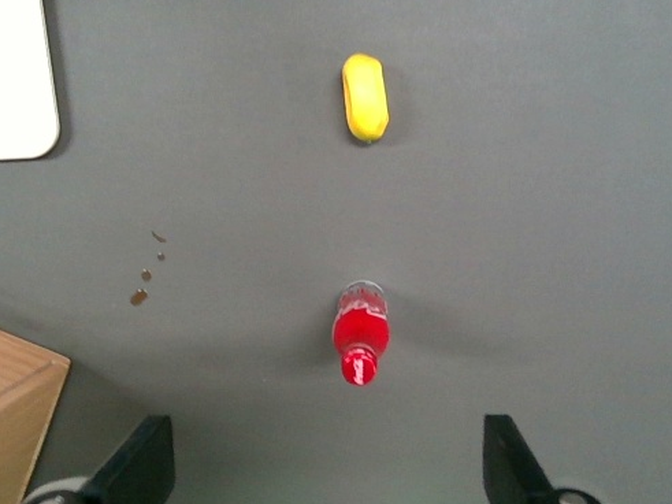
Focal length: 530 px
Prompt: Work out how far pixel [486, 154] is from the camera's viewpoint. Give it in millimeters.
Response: about 555mm

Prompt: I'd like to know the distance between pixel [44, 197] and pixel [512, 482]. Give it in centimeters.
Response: about 60.7cm

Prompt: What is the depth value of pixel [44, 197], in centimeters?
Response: about 58.8cm

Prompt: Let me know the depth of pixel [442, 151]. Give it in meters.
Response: about 0.556m

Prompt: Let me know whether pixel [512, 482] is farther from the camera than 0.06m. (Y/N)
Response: Y

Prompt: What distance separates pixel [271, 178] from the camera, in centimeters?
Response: about 57.2cm

